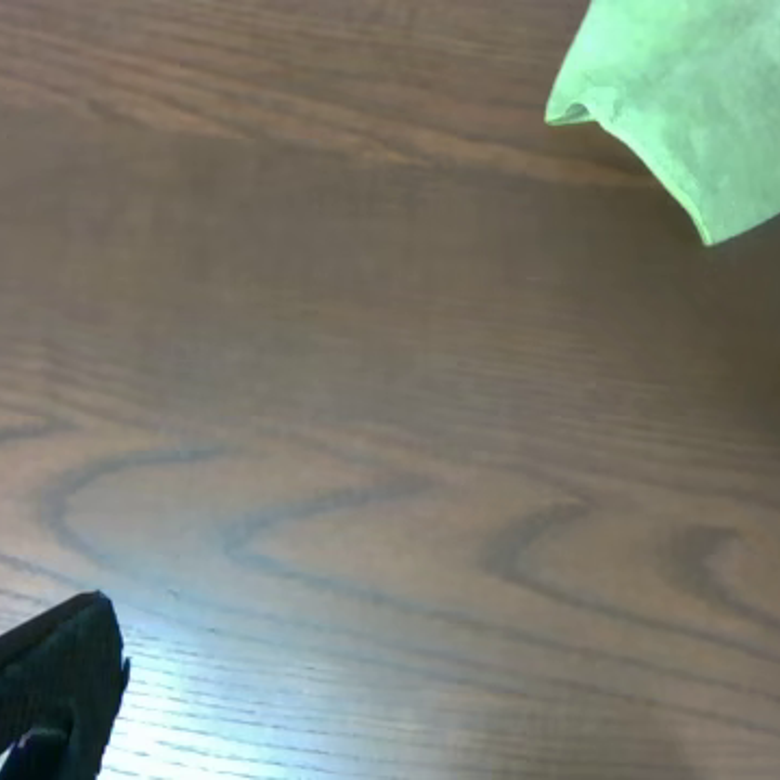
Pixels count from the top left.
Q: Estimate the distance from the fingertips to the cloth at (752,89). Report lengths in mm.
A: approx. 373mm
